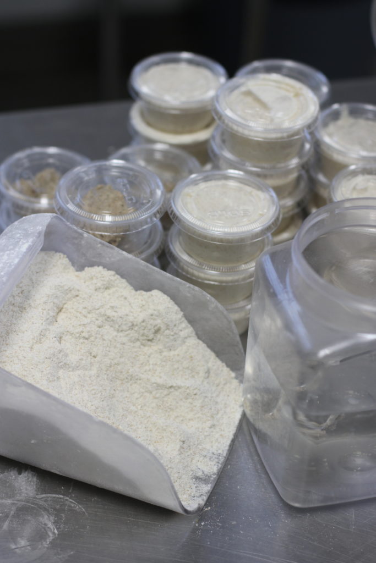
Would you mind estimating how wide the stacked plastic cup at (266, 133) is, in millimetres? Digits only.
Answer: 77
